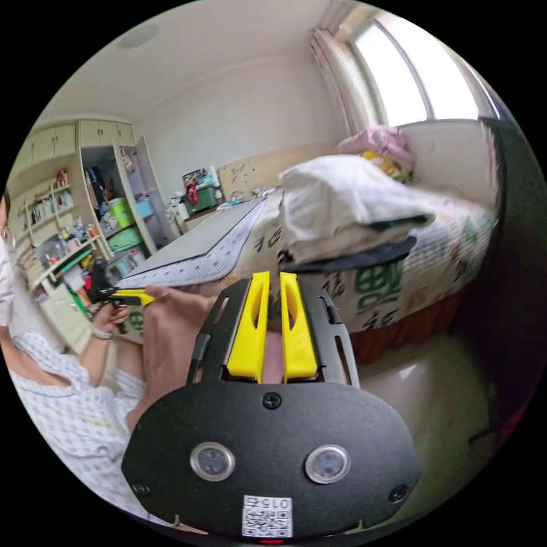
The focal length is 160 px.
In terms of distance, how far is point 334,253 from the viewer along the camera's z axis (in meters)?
0.303

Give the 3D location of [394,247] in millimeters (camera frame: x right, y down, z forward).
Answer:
(270, -67, 300)

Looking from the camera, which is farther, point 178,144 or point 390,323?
point 178,144

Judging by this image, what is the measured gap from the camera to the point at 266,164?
2.210m

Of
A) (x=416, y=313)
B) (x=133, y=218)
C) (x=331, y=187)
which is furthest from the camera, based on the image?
(x=133, y=218)

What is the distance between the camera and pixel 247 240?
1.617 ft

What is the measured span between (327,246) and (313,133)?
2855 millimetres

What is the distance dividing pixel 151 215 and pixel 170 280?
3.095 meters

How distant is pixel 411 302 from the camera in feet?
1.282

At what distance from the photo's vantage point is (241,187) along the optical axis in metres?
2.343

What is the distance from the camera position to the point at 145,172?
2013mm

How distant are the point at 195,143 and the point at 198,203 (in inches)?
43.33

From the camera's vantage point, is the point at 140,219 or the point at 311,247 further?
the point at 140,219

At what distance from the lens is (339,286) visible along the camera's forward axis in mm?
371

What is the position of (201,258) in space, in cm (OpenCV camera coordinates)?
(-19.9, -5.0, 42.1)

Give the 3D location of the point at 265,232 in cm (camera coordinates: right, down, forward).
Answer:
(-2.8, -14.3, 51.2)

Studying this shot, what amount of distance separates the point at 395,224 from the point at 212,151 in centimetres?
292.8

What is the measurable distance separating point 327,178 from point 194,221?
2.296 m

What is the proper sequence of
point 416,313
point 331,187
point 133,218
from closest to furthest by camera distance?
point 331,187 → point 416,313 → point 133,218

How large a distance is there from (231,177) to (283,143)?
3.305 ft

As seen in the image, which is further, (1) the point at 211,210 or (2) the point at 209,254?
(1) the point at 211,210

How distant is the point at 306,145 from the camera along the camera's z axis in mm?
2063

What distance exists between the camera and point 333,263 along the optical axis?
33.8 centimetres
